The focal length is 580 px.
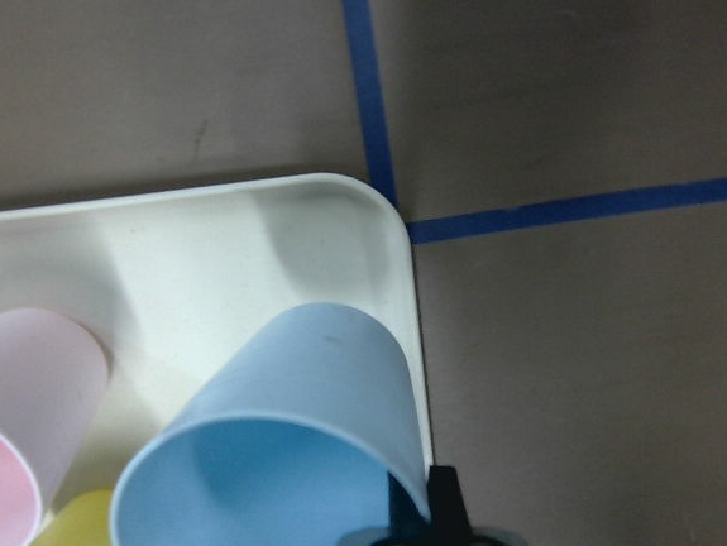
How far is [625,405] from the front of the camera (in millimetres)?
281

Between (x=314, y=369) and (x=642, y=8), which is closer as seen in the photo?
(x=314, y=369)

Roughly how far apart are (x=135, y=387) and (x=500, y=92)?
8.17 inches

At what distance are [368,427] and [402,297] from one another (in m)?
0.121

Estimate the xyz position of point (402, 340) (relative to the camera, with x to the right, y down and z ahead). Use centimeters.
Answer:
(1.8, 3.1, 26.4)

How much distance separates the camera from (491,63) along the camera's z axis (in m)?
0.223

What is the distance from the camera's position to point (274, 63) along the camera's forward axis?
0.225 metres

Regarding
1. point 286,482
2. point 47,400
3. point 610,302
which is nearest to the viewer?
point 286,482

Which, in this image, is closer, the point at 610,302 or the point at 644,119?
the point at 644,119

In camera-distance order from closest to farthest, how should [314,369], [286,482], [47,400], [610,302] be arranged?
[314,369] < [286,482] < [47,400] < [610,302]

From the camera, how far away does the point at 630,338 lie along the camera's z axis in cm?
26.7

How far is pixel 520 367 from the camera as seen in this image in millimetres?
273

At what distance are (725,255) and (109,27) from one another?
268 mm

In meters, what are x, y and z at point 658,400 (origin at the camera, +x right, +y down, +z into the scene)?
(0.144, 0.062, 0.279)

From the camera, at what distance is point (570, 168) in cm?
23.8

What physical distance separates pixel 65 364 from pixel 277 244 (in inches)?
3.79

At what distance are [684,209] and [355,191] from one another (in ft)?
0.457

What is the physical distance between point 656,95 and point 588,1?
4.6cm

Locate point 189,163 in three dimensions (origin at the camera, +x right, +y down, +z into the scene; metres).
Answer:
(-0.070, -0.044, 0.240)

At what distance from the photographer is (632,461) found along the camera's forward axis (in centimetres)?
29.4

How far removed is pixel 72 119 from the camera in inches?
9.20

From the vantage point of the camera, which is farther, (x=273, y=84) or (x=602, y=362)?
(x=602, y=362)

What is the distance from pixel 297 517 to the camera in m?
0.182
